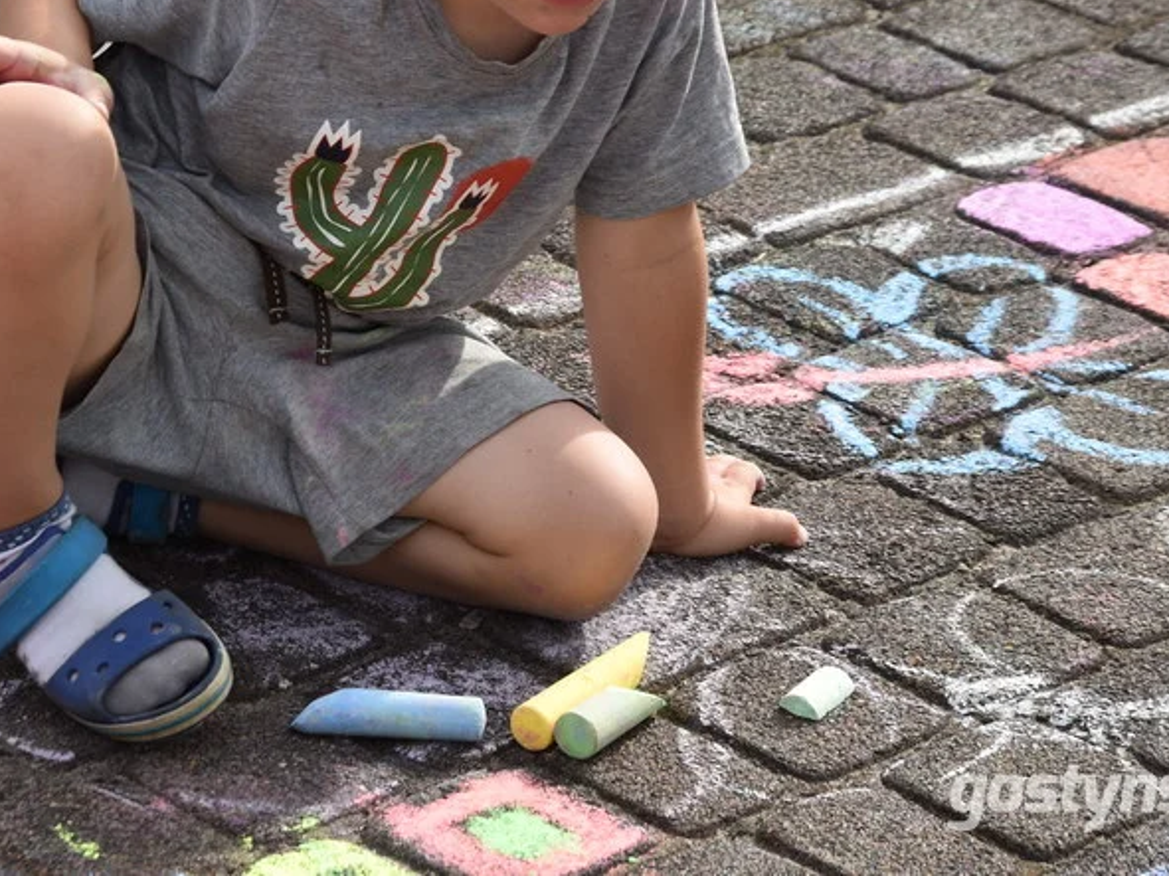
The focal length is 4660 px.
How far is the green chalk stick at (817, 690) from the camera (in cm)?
439.2
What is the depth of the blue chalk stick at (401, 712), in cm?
427.1
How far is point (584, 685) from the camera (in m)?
4.318
